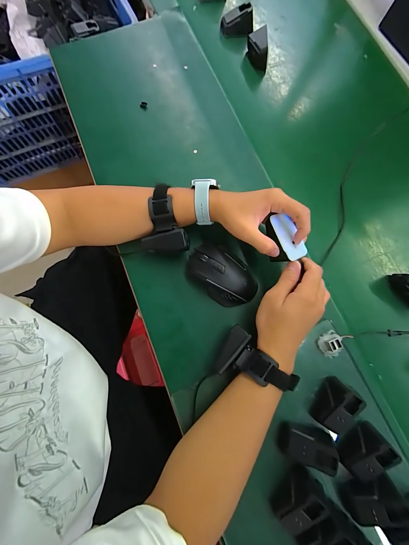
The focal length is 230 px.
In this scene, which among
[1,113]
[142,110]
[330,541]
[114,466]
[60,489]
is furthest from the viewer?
[1,113]

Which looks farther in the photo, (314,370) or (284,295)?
(314,370)

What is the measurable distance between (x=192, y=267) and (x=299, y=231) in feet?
0.53

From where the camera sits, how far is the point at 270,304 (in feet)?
0.99

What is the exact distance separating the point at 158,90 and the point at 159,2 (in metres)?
0.34

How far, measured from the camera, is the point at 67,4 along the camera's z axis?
1.858ft

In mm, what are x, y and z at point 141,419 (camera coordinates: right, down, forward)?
(-129, 301, 470)

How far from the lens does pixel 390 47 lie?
49.6cm

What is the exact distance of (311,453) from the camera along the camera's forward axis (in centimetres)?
28.9

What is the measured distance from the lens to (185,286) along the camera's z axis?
374 millimetres

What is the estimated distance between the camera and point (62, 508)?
22.6cm

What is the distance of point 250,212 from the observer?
30.2cm

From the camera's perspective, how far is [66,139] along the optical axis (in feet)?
2.31

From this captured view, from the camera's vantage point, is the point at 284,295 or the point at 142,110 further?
the point at 142,110

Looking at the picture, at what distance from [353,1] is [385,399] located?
87.9 centimetres

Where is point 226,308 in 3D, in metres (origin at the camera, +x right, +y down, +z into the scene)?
(0.036, 0.057, 0.366)

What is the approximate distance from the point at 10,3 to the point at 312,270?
39.51 inches

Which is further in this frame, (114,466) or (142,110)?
(142,110)

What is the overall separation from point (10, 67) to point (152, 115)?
344mm

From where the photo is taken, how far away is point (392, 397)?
36.4 cm

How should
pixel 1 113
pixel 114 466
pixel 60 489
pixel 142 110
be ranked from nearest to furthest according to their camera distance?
pixel 60 489
pixel 114 466
pixel 142 110
pixel 1 113

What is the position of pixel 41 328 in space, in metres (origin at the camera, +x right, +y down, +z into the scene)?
(-0.221, 0.076, 0.310)

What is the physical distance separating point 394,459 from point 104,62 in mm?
818
